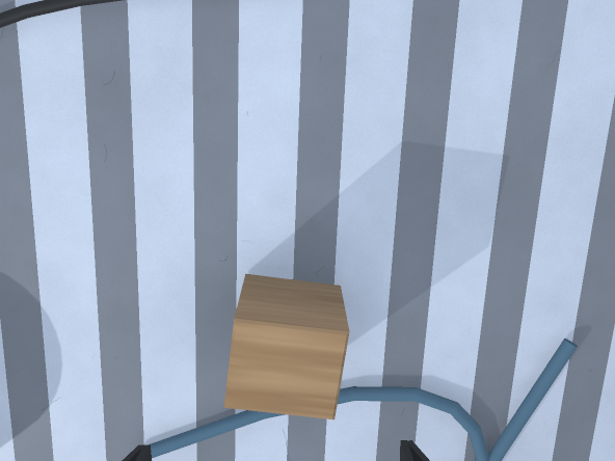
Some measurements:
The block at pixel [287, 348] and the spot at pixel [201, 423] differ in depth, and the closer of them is the block at pixel [287, 348].
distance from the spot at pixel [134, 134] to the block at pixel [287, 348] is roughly 115 mm
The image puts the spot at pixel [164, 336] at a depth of 285 mm.
